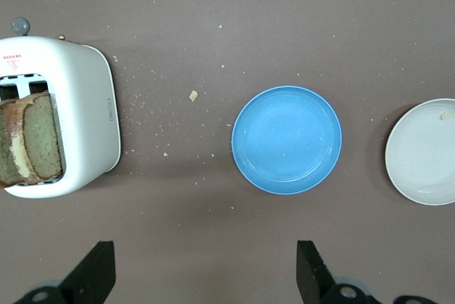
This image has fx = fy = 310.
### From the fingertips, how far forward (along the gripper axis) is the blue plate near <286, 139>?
Approximately 16.3 inches

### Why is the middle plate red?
It isn't red; it's blue.

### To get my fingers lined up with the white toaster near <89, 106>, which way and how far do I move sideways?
Left: 7.5 inches

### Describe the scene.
A toaster with slices of bread in it sits on a grayish-brown surface, with two round plates to its right. Crumbs are scattered on the surface, and black gripper parts show along the bottom edge.

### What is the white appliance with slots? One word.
Toaster

